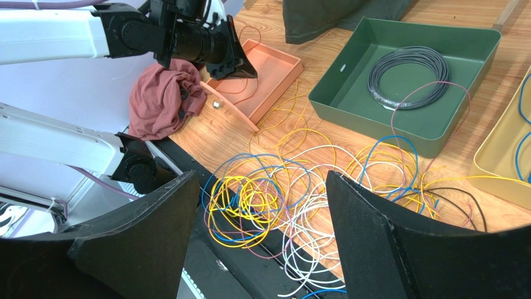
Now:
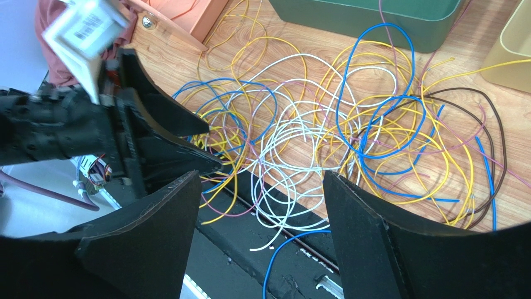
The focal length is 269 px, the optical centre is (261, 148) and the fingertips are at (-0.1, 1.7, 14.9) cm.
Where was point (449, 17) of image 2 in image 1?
[440, 138]
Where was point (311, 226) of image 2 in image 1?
[329, 282]
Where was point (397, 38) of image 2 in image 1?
[404, 146]
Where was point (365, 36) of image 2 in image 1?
[382, 141]
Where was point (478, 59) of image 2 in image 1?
[466, 168]
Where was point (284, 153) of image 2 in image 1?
[312, 220]
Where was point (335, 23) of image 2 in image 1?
[360, 127]
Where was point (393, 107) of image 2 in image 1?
[401, 195]
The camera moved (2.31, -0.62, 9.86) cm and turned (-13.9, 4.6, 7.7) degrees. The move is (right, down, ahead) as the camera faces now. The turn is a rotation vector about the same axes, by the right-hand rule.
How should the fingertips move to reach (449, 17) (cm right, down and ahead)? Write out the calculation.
In image 1: (440, 138)
Lens distortion: small
With the camera's turn undone = (440, 138) rotated by (13.9, -4.6, -7.7) degrees = (411, 50)
Parallax in x = 411 - 449 = -38 px
Pixels from centre = 411 - 261 = 150 px
Depth = (focal length * move right - pixels from centre * move ahead) / parallax = (269 * 2.31 - 150 * 9.86) / (-38) = (621.39 - 1479) / (-38) = -857.61 / (-38) = 22.6 cm
Right of the camera: about 16.0 cm
Down from the camera: about -11.2 cm
Offset = (right, down, depth) - fingertips = (16.0, -11.2, 22.6) - (-0.1, 1.7, 14.9) = (16.1, -12.9, 7.7) cm
Between the fingers? no
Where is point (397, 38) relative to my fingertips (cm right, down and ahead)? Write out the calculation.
In image 1: (404, 146)
Lens distortion: small
With the camera's turn undone = (404, 146) rotated by (13.9, -4.6, -7.7) degrees = (376, 63)
Parallax in y = 63 - 38 = 25 px
Pixels from centre = 63 - 148 = -85 px
Depth = (focal length * move down - pixels from centre * move ahead) / parallax = (269 * (-0.62) - (-85) * 9.86) / 25 = (-166.78 - (-838.1)) / 25 = 671.32 / 25 = 26.9 cm
Right of the camera: about 13.8 cm
Down from the camera: about -11.1 cm
Offset = (right, down, depth) - fingertips = (13.8, -11.1, 26.9) - (-0.1, 1.7, 14.9) = (13.9, -12.8, 12.0) cm
Between the fingers? no
